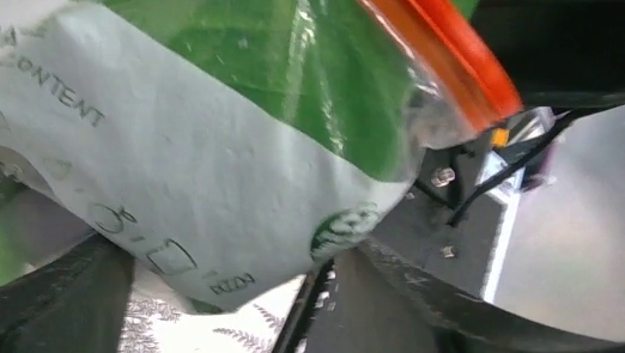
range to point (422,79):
99mm
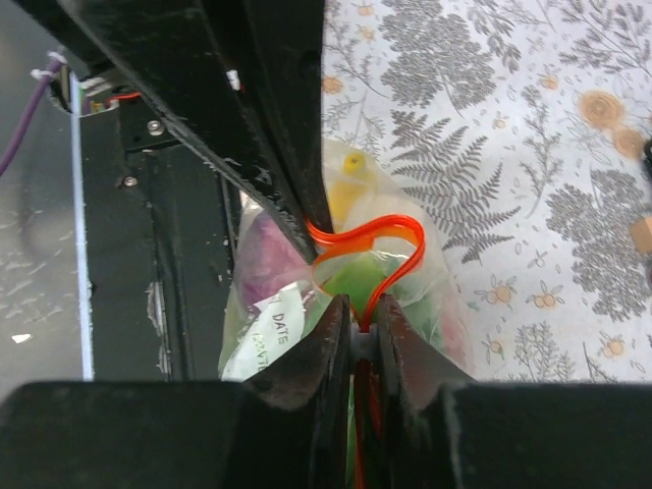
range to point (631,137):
367mm
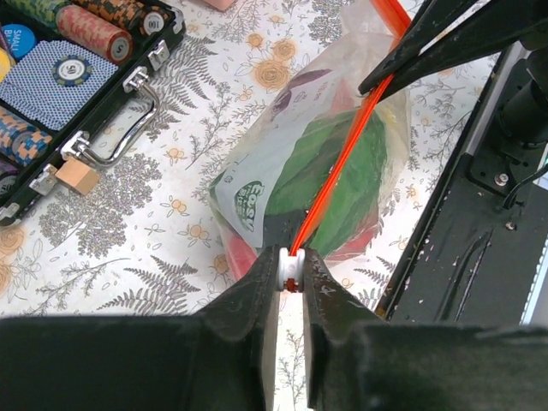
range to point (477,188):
402mm
